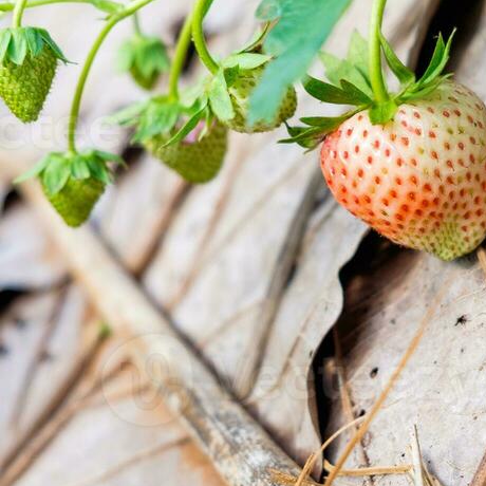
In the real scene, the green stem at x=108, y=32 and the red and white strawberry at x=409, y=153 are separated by 0.057 m, point to point.
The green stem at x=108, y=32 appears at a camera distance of 0.239 m.
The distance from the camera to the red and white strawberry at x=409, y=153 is 0.230 m.
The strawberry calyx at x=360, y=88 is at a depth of 0.242 m.
